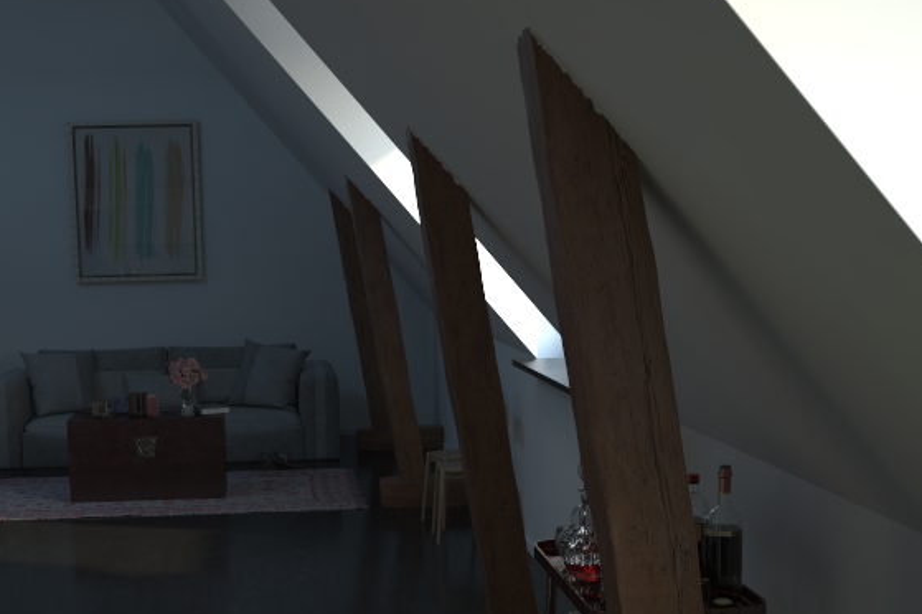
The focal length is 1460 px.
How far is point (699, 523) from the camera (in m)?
3.41
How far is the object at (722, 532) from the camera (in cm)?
325.2
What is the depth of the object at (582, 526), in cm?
347.6
